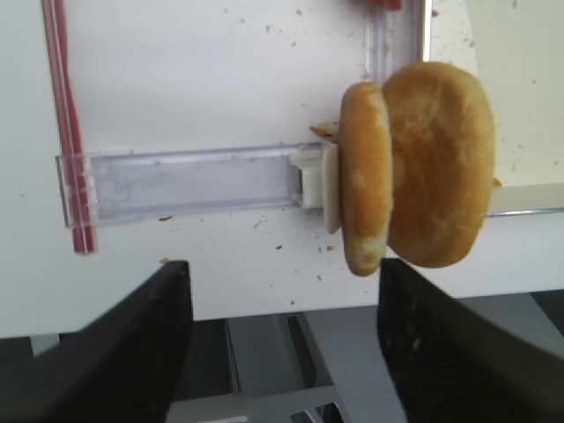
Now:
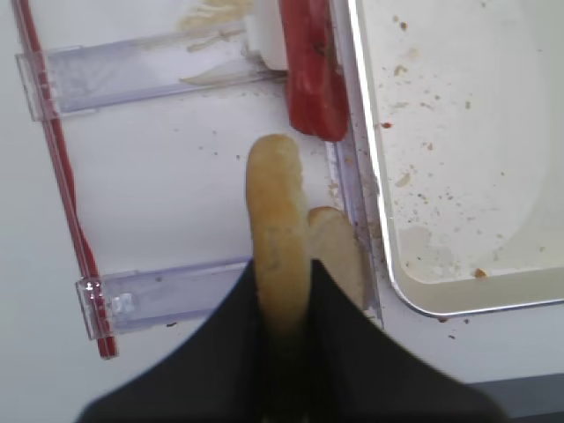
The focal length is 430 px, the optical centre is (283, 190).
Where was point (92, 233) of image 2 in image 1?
[80, 98]
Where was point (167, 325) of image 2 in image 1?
[160, 219]
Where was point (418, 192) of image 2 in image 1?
hidden
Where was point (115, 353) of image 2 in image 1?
[93, 249]
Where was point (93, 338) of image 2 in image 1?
[70, 227]
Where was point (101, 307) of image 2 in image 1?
[83, 190]
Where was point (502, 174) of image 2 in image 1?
[532, 82]
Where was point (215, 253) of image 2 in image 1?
[227, 138]
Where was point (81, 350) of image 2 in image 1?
[51, 241]
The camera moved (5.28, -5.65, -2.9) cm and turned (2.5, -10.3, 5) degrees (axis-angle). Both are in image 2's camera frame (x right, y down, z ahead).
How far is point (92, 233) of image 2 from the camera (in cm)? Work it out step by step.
In image 1: (80, 98)
Lens distortion: small
Corrected for the turn = (80, 98) rotated by (-2.5, 10.3, -5) degrees = (163, 136)
Parallax in y = 136 - 233 = -97 px
Pixels from centre = 136 - 190 = -54 px
Depth = (focal length * move down - pixels from centre * move ahead) / parallax = (430 * (-5.65) - (-54) * (-2.9)) / (-97) = (-2429.5 - 156.6) / (-97) = -2586.1 / (-97) = 26.7 cm
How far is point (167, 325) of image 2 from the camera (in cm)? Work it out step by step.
In image 1: (160, 219)
Lens distortion: small
Corrected for the turn = (160, 219) rotated by (-2.5, 10.3, -5) degrees = (244, 244)
Parallax in y = 244 - 325 = -81 px
Pixels from centre = 244 - 190 = 54 px
Depth = (focal length * move down - pixels from centre * move ahead) / parallax = (430 * (-5.65) - 54 * (-2.9)) / (-81) = (-2429.5 - (-156.6)) / (-81) = -2272.9 / (-81) = 28.1 cm
